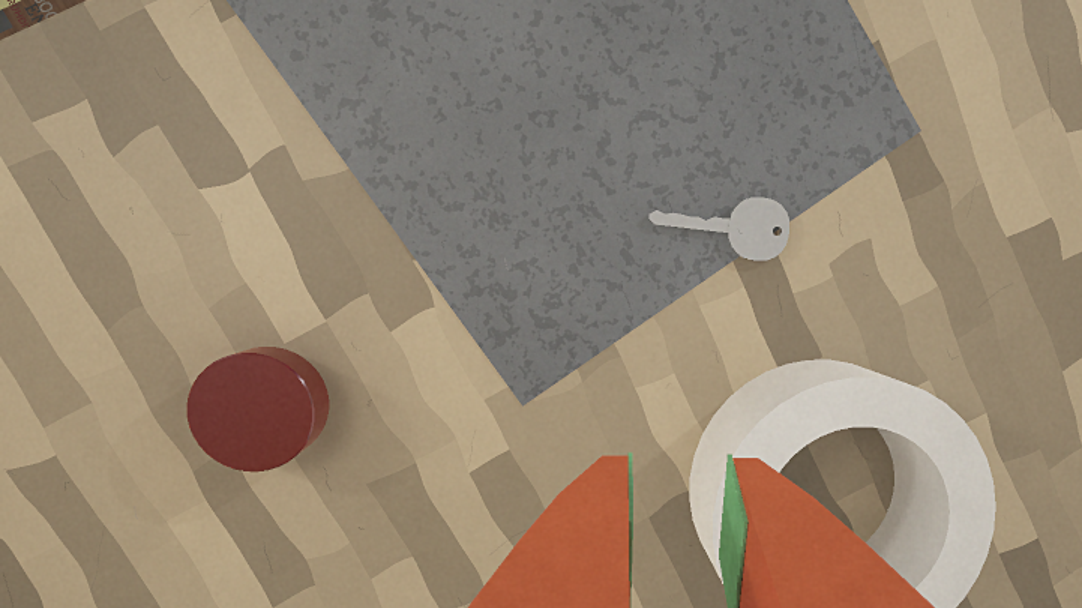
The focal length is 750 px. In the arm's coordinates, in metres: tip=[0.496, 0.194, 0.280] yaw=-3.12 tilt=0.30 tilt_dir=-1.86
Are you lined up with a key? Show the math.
Key: pixel (742, 227)
Going straight down, the gripper lands at: (593, 341)
Gap right in the image ~ 0.061 m
Gap up in the image ~ 0.049 m
Image right, in the arm's axes = (cos(yaw), sin(yaw)) = (cos(-3.12), sin(-3.12)) = (-1.000, -0.022)
Image up, in the arm's axes = (-sin(yaw), cos(yaw)) = (0.022, -1.000)
Move = gap right * image right + gap up * image up = 0.061 * (-1.000, -0.022) + 0.049 * (0.022, -1.000) = (-0.060, -0.050) m
New position = tip + move = (0.496, 0.194) + (-0.060, -0.050) = (0.436, 0.144) m
Distance to move = sqrt((-0.060)**2 + (-0.050)**2) = 0.078 m
Lined up (within 0.02 m)? 0.078 >= 0.02, so no
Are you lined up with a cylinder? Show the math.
Cylinder: pixel (257, 409)
Going straight down, the gripper lands at: (593, 341)
Gap right in the image ~ -0.129 m
Gap up in the image ~ -0.026 m
Image right, in the arm's axes = (cos(yaw), sin(yaw)) = (cos(-3.12), sin(-3.12)) = (-1.000, -0.022)
Image up, in the arm's axes = (-sin(yaw), cos(yaw)) = (0.022, -1.000)
Move = gap right * image right + gap up * image up = -0.129 * (-1.000, -0.022) + (-0.026) * (0.022, -1.000) = (0.128, 0.029) m
New position = tip + move = (0.496, 0.194) + (0.128, 0.029) = (0.624, 0.223) m
Distance to move = sqrt(0.128**2 + 0.029**2) = 0.131 m
Lined up (within 0.02 m)? 0.131 >= 0.02, so no
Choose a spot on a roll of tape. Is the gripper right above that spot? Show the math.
Roll of tape: pixel (928, 469)
Going straight down, the gripper lands at: (593, 341)
Gap right in the image ~ 0.134 m
Gap up in the image ~ -0.046 m
Image right, in the arm's axes = (cos(yaw), sin(yaw)) = (cos(-3.12), sin(-3.12)) = (-1.000, -0.022)
Image up, in the arm's axes = (-sin(yaw), cos(yaw)) = (0.022, -1.000)
Move = gap right * image right + gap up * image up = 0.134 * (-1.000, -0.022) + (-0.046) * (0.022, -1.000) = (-0.135, 0.043) m
New position = tip + move = (0.496, 0.194) + (-0.135, 0.043) = (0.361, 0.237) m
Distance to move = sqrt((-0.135)**2 + 0.043**2) = 0.142 m
Lined up (within 0.02 m)? 0.142 >= 0.02, so no
